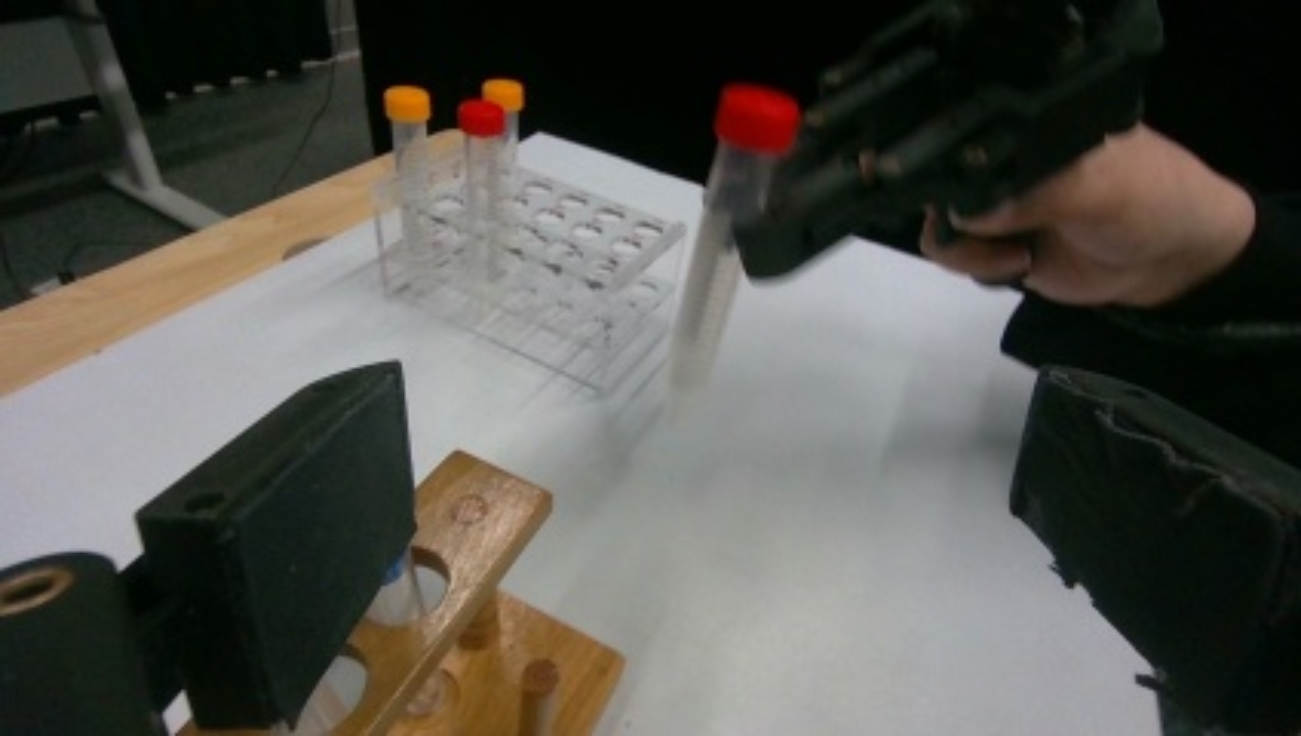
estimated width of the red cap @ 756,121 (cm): 2
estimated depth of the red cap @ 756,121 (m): 0.17
